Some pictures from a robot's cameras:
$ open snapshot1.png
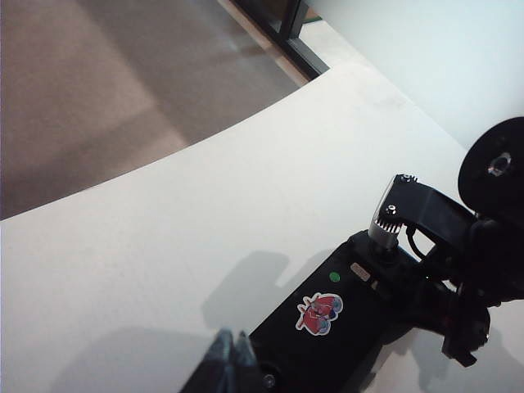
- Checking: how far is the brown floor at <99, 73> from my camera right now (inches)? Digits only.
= 60.7
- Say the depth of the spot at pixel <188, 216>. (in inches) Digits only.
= 15.2
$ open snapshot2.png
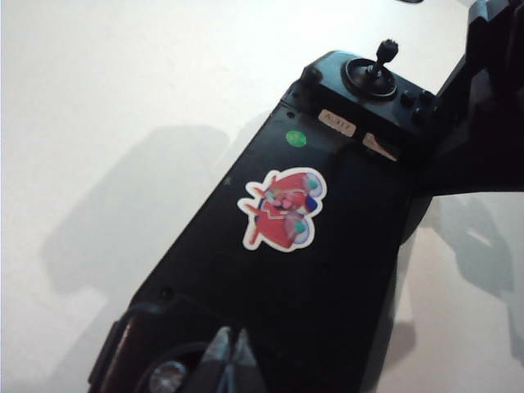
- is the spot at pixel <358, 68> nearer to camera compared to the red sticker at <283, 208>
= no
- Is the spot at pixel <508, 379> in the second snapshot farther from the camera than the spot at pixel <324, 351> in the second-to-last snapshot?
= no
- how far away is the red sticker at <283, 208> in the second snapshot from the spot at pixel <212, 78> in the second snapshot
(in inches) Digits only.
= 4.2
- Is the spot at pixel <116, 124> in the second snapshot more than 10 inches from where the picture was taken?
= no
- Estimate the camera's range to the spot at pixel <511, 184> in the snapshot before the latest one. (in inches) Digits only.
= 8.8
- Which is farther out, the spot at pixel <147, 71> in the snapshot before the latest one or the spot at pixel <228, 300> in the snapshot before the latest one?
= spot at pixel <147, 71> in the snapshot before the latest one
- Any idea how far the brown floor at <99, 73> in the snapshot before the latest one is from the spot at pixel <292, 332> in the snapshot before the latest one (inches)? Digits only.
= 61.2
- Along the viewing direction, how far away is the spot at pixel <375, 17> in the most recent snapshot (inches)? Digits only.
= 12.3
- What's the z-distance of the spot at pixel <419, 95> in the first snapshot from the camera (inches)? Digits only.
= 52.4
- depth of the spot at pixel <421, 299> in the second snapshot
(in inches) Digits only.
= 7.4
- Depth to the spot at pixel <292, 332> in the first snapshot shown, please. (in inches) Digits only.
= 12.4
